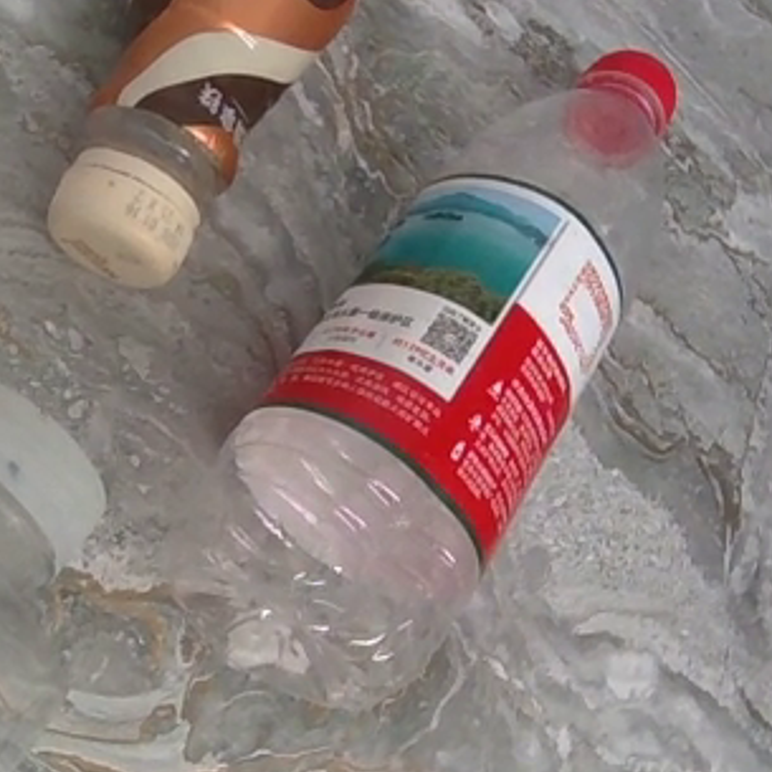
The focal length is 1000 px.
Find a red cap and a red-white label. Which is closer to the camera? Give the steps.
Red cap: pixel (613, 69), depth ≈ 30.8 cm
Red-white label: pixel (461, 348), depth ≈ 22.0 cm
Comparison: 22.0 < 30.8
Closer: red-white label
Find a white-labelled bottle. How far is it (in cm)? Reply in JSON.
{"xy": [360, 499], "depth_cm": 19.9}
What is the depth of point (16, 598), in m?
0.184
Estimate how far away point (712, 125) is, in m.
0.405
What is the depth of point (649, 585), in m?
0.322
